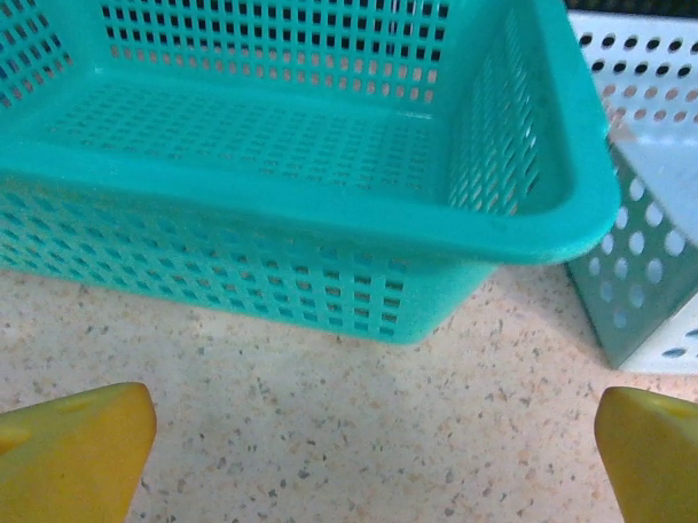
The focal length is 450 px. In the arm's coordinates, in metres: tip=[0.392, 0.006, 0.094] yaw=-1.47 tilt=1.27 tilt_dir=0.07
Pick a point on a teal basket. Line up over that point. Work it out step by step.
Teal basket: pixel (287, 189)
Spot straight below the gripper: (354, 521)
Error right in the image: about -0.023 m
Error up in the image: about 0.044 m
Image right, in the arm's axes = (cos(yaw), sin(yaw)) = (cos(-1.47), sin(-1.47)) = (0.101, -0.995)
Image up, in the arm's axes = (-sin(yaw), cos(yaw)) = (0.995, 0.101)
Move = error right * image right + error up * image up = -0.023 * (0.101, -0.995) + 0.044 * (0.995, 0.101) = (0.041, 0.027) m
Target = tip + move = (0.392, 0.006) + (0.041, 0.027) = (0.433, 0.033) m
Length of the move = sqrt(0.041^2 + 0.027^2) = 0.049 m
Lined up before the move (within 0.02 m)? 0.049 >= 0.02, so no
